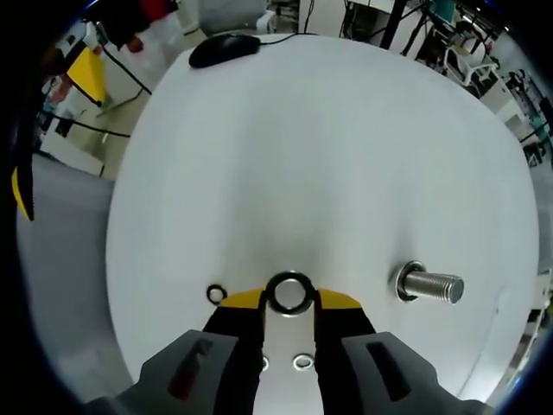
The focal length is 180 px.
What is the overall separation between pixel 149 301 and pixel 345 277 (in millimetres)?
187

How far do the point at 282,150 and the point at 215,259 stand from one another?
0.360ft

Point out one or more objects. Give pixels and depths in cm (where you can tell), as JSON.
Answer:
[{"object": "large steel washer", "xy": [290, 275], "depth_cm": 12.7}, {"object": "upright threaded bolt", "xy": [427, 284], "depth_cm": 8.8}, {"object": "black mouse", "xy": [222, 49]}, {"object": "white table", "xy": [328, 155], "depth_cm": 15.4}]

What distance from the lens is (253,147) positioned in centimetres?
15.8

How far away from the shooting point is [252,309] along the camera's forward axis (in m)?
0.079

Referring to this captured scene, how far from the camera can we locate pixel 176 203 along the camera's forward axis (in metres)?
0.149

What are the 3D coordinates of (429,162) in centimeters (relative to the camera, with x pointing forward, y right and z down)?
(15.2, 16.3, -5.6)

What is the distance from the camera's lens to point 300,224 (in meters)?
0.143

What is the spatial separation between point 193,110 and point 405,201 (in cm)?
24.7

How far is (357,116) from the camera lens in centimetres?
16.3

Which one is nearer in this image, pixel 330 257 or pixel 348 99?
pixel 330 257

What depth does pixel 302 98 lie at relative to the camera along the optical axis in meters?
0.169

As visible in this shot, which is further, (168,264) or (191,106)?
(191,106)

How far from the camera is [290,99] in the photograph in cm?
16.9

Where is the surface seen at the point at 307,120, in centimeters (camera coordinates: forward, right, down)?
(16.3, 2.3, -8.9)

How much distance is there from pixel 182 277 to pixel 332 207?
14.2 centimetres

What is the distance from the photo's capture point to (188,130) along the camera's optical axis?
0.166m
